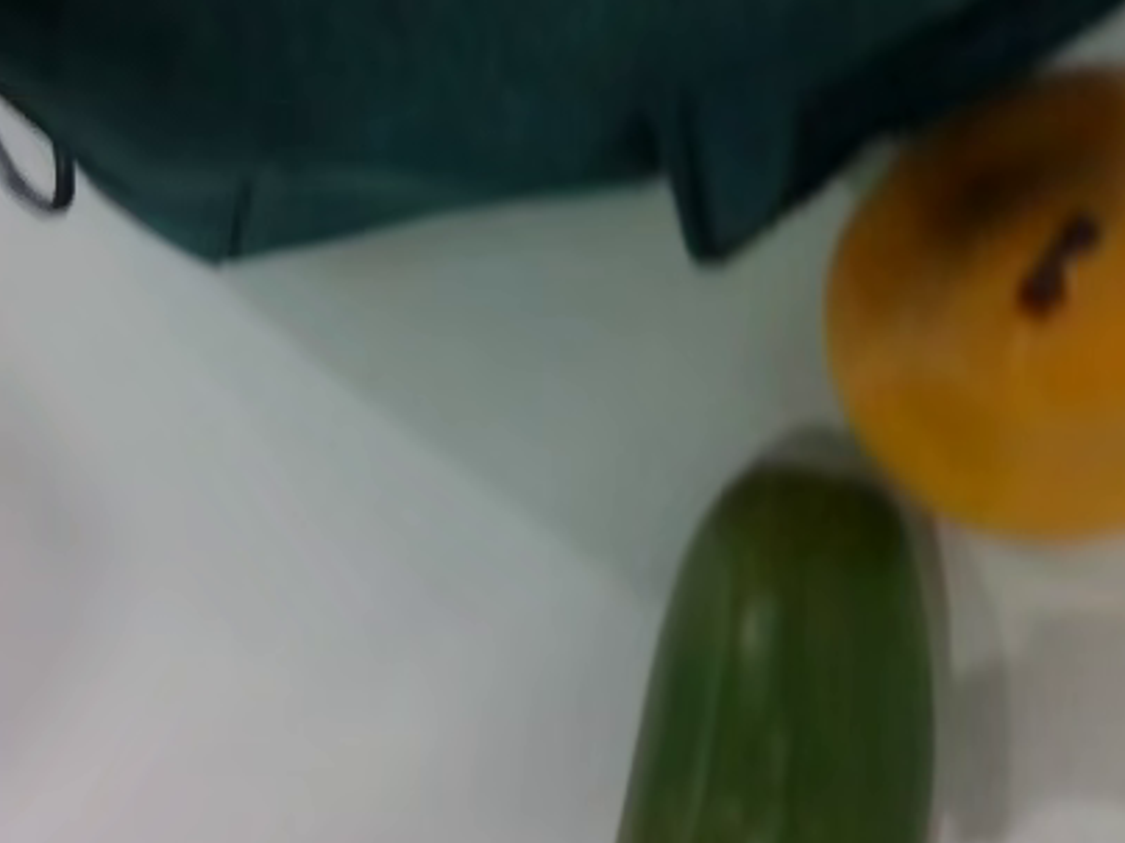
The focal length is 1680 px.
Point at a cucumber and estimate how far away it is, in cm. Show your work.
Pixel: (778, 694)
Endpoints: (649, 677), (934, 701)
Span in pixels = sqrt((934 - 649)^2 + (701 - 677)^2) = 286 px
Actual span: about 4.5 cm
Depth = focal length * actual span / span in pixels = 1680 * 4.5 / 286 = 26.4 cm
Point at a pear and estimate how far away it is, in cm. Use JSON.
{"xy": [1081, 296], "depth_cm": 23.5}
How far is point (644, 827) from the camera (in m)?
0.250
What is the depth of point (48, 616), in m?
0.316
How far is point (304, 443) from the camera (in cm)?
31.8
